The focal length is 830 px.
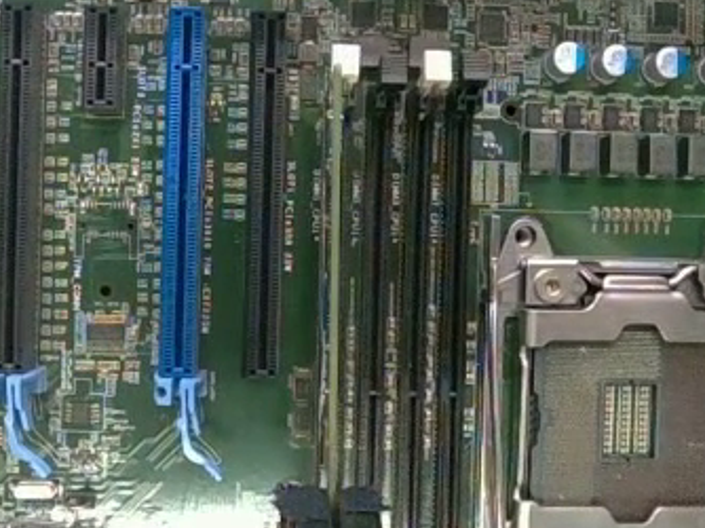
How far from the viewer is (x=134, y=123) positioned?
20.8 centimetres

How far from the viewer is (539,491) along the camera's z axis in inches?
8.57

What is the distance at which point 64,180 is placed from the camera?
0.676ft

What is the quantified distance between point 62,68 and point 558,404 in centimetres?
15.3

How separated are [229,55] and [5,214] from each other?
0.227 ft

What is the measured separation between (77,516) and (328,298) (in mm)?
85

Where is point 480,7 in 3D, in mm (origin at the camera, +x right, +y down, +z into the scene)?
(33, -67, 217)

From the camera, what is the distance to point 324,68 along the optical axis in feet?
0.696

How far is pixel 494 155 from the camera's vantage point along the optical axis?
0.218 m

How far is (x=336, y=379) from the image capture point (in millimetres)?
210

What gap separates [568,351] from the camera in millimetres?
218

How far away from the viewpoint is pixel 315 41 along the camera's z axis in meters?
0.212

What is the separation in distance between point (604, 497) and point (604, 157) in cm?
8.8

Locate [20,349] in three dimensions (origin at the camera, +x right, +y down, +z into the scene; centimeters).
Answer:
(-8.3, 2.1, 20.1)

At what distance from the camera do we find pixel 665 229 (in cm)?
22.3

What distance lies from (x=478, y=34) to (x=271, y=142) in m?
0.061

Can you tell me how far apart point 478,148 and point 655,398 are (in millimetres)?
79

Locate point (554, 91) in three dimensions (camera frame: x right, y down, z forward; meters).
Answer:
(0.052, -0.045, 0.219)
